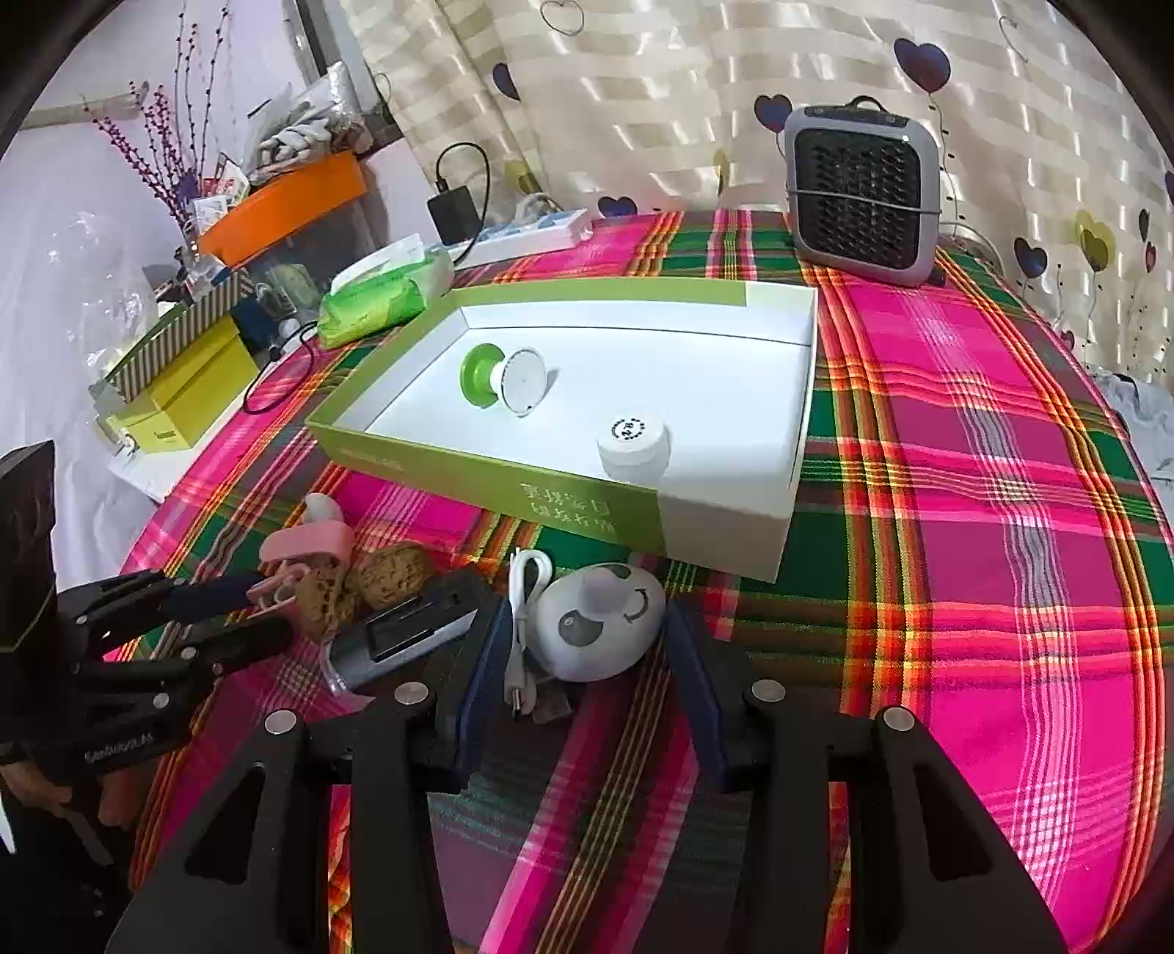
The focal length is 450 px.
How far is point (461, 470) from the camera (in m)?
0.165
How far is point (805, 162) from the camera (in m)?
0.226
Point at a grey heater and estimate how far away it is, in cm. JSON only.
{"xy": [862, 170], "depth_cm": 20.0}
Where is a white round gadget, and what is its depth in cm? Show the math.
Position in the image: (596, 617)
Endpoints: (532, 611), (657, 633)
Size in pixels = √((657 − 532)² + (633 − 611)²) = 127 px
Real size ≈ 3.6 cm
Depth = focal length × real size / size in pixels = 450 × 3.6 / 127 = 12.8 cm
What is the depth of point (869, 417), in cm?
17.0
